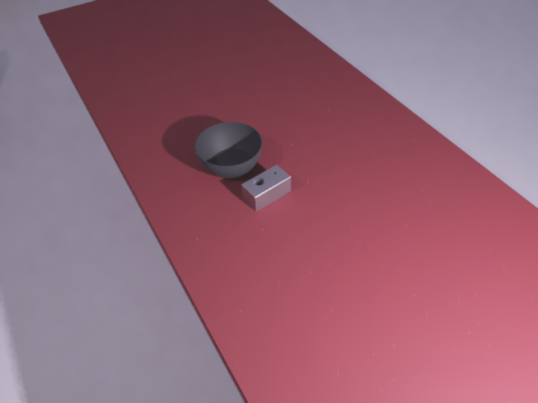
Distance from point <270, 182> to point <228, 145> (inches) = 7
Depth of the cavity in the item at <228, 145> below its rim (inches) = 2
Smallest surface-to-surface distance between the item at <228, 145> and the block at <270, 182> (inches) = 1
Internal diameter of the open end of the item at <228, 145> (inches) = 5
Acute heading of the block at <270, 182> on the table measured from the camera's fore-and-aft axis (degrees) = 54
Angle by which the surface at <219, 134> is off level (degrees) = 71
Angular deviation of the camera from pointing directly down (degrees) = 42
